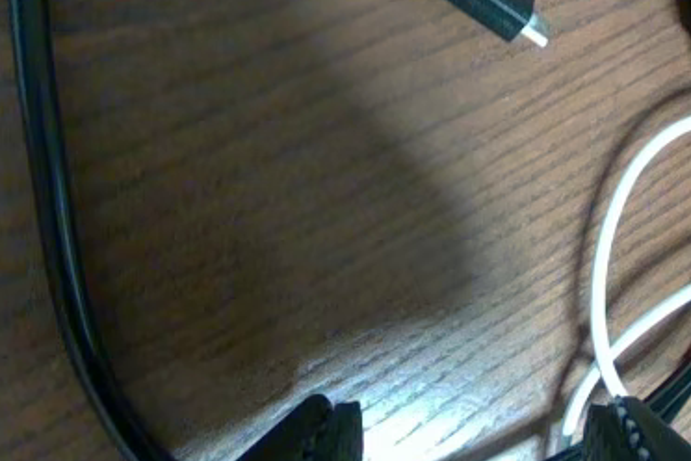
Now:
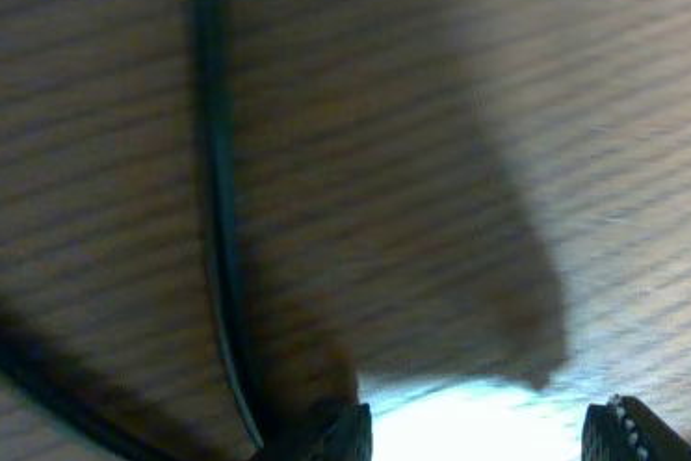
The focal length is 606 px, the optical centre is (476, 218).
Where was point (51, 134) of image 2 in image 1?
out of view
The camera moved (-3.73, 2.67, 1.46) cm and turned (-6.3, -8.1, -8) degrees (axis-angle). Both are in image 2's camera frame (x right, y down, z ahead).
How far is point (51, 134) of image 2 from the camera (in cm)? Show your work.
In image 1: out of view, so can't triangulate
Depth by eye ≈ 7.6 cm
